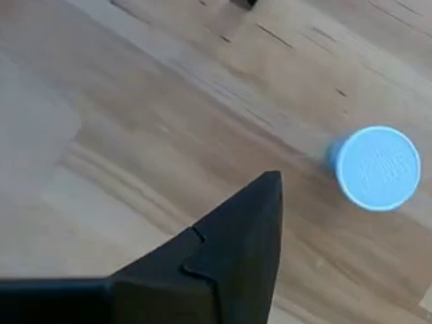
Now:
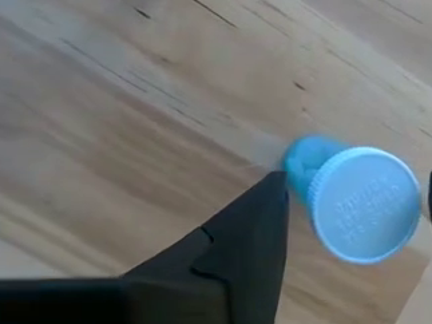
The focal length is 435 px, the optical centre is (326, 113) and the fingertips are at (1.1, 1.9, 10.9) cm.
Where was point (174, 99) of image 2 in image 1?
[246, 102]
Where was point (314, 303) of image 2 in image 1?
[354, 273]
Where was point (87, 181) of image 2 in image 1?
[184, 163]
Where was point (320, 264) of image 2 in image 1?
[358, 240]
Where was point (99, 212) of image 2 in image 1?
[191, 187]
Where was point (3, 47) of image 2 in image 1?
[131, 64]
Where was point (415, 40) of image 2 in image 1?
out of view
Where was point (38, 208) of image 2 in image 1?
[150, 182]
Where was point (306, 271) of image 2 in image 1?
[347, 244]
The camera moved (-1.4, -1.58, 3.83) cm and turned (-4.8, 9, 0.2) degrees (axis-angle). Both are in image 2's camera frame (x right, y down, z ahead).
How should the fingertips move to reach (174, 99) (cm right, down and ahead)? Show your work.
In image 1: (246, 102)
Lens distortion: small
Without the rotation = (246, 102) rotated by (4.8, -9, -0.2) degrees = (172, 64)
Shift in y = 64 - 99 = -35 px
Pixels from centre = 64 - 113 = -49 px
Depth = (focal length * move down - pixels from centre * move ahead) / shift = (435 * (-1.58) - (-49) * 3.83) / (-35) = (-687.3 - (-187.67)) / (-35) = -499.63 / (-35) = 14.3 cm
Right of the camera = (x - centre x) * depth / focal length = (174 - 326) * 14.3 / 435 = -5.0 cm
Down from the camera = (y - centre y) * depth / focal length = (99 - 113) * 14.3 / 435 = -0.5 cm
From the fingertips = (right, down, depth) - fingertips = (-5.0, -0.5, 14.3) - (1.1, 1.9, 10.9) = (-6.1, -2.4, 3.4) cm
Would closing now pinch that exact spot? no
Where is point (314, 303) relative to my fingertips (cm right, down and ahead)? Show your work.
In image 1: (354, 273)
Lens distortion: small
Without the rotation = (354, 273) rotated by (4.8, -9, -0.2) degrees = (286, 233)
Shift in y = 233 - 303 = -70 px
Pixels from centre = 233 - 113 = 120 px
Depth = (focal length * move down - pixels from centre * move ahead) / shift = (435 * (-1.58) - 120 * 3.83) / (-70) = (-687.3 - 459.6) / (-70) = -1146.9 / (-70) = 16.4 cm
Right of the camera = (x - centre x) * depth / focal length = (314 - 326) * 16.4 / 435 = -0.5 cm
Down from the camera = (y - centre y) * depth / focal length = (303 - 113) * 16.4 / 435 = 7.2 cm
From the fingertips = (right, down, depth) - fingertips = (-0.5, 7.2, 16.4) - (1.1, 1.9, 10.9) = (-1.6, 5.3, 5.5) cm
Would closing now pinch that exact spot? no
